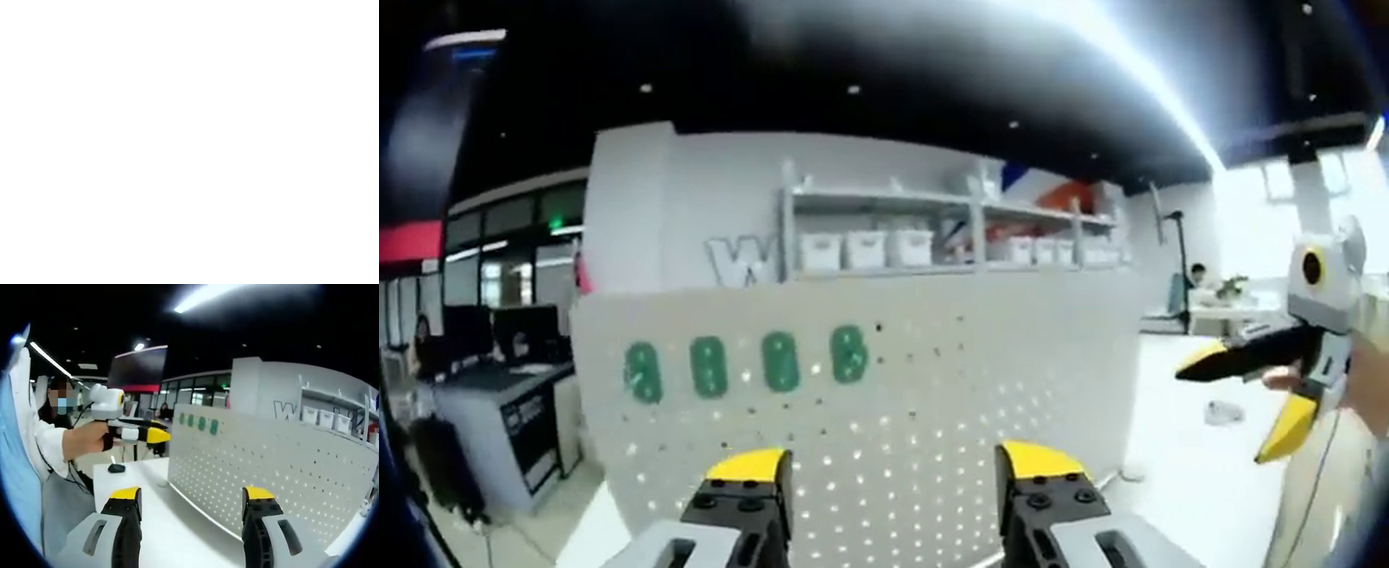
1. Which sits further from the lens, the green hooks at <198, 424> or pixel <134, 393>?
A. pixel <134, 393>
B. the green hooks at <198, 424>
A
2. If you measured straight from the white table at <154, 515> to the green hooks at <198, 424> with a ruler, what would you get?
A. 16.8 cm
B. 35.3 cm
B
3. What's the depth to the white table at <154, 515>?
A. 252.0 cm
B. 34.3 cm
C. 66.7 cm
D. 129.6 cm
B
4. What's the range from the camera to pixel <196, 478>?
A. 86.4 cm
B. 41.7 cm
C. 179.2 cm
B
